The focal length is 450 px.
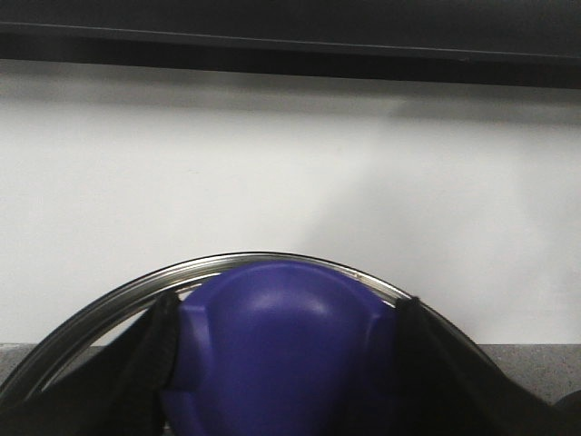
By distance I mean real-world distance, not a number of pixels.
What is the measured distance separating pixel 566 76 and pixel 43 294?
490mm

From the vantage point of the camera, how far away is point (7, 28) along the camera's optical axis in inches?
10.61

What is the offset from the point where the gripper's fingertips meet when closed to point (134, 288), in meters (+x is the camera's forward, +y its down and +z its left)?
(0.056, 0.001, 0.060)

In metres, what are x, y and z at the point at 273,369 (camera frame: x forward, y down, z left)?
(0.111, 0.042, 0.004)

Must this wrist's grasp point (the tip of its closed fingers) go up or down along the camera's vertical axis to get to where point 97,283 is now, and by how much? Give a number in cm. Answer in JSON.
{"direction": "down", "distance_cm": 5.0}

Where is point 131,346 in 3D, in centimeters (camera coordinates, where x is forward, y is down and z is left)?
(8.4, 2.7, 3.0)

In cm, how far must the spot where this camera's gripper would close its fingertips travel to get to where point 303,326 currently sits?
0.4

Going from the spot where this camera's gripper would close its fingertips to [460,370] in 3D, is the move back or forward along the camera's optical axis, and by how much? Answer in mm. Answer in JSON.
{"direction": "back", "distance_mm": 36}

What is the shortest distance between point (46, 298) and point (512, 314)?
48.8cm

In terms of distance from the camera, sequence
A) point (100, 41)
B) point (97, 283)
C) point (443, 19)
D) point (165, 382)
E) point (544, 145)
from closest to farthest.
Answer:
point (165, 382) < point (100, 41) < point (443, 19) < point (544, 145) < point (97, 283)

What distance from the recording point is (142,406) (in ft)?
0.28

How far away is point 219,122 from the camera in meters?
0.37

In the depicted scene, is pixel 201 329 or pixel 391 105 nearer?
pixel 201 329

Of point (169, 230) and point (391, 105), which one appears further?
point (169, 230)

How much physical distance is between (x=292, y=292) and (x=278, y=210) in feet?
0.98

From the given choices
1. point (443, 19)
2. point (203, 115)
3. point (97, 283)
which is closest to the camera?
point (443, 19)

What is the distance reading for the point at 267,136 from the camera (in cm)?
38.2

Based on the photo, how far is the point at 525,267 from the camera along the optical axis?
46.5 centimetres

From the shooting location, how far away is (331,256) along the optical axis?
1.463ft

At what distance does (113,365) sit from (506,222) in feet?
1.42

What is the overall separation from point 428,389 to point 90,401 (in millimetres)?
64

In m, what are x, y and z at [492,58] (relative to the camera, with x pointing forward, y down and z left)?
(0.301, -0.094, -0.134)

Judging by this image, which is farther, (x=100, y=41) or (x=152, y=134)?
(x=152, y=134)

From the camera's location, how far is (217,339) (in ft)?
0.34

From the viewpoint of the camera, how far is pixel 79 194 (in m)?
0.40

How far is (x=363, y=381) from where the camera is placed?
0.359ft
